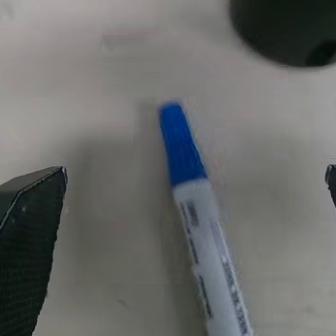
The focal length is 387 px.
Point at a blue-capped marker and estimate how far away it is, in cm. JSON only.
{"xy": [202, 242], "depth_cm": 12.7}
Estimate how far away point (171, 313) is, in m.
0.13
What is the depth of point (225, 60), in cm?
16.7
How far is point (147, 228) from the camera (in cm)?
13.9
